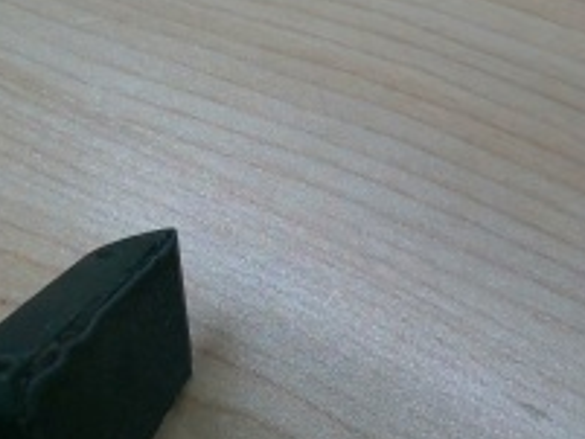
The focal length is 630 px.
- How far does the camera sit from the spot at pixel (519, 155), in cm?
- Close to 11.9cm.
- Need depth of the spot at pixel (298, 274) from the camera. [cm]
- 11.7cm, roughly.
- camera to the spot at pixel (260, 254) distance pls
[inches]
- About 4.7in from the camera.
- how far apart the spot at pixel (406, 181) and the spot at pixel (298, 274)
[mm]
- 27mm or so.
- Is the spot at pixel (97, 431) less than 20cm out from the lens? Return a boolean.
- true
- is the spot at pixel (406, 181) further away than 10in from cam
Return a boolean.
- false
